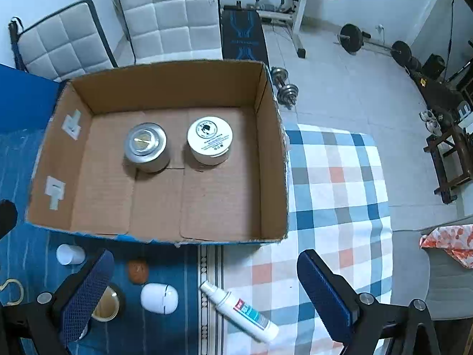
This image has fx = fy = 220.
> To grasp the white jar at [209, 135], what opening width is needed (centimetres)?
6.3 cm.
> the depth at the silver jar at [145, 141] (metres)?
0.304 m.
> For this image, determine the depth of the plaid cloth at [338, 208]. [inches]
12.2 in.
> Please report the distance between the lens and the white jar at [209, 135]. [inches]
12.2 in.
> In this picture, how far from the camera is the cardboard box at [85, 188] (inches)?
13.3 in.
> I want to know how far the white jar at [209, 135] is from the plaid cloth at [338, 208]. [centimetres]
23.6 cm.
